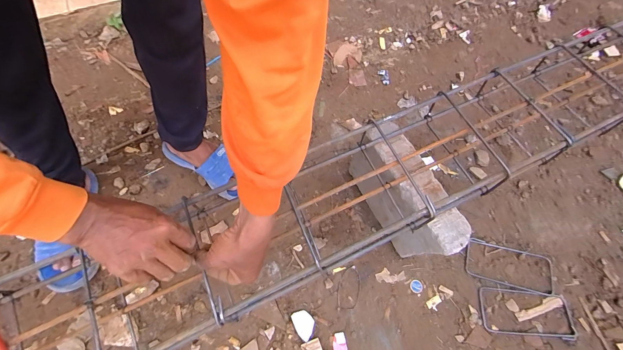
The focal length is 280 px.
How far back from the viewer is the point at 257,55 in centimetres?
21.7

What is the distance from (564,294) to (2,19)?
3.736 ft

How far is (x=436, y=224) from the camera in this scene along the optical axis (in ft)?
1.63

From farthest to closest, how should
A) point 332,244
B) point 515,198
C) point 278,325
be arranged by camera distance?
point 515,198 → point 332,244 → point 278,325

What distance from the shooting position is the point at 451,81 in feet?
3.01

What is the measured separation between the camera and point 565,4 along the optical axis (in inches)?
42.51

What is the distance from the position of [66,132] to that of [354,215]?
0.64 metres

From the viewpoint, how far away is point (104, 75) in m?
0.86

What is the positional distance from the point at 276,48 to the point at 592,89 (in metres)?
1.18

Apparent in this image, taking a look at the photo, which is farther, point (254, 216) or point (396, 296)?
point (396, 296)

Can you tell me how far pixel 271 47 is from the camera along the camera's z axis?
0.21 m

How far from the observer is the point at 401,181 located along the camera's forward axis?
0.53 meters

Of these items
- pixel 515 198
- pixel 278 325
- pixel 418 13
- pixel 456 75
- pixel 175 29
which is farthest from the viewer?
pixel 418 13

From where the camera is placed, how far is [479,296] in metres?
0.63

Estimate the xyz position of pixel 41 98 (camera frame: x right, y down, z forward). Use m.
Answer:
(-0.472, -0.134, 0.493)

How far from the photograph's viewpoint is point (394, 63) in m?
0.94

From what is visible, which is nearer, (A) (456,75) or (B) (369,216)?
(B) (369,216)

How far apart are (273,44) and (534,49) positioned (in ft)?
3.73

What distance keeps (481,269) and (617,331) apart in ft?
0.96

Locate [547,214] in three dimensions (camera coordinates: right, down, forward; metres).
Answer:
(0.613, 0.102, 0.730)

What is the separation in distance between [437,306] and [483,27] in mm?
991

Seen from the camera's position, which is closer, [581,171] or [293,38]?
[293,38]

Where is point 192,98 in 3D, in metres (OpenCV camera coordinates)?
(-0.248, -0.158, 0.584)
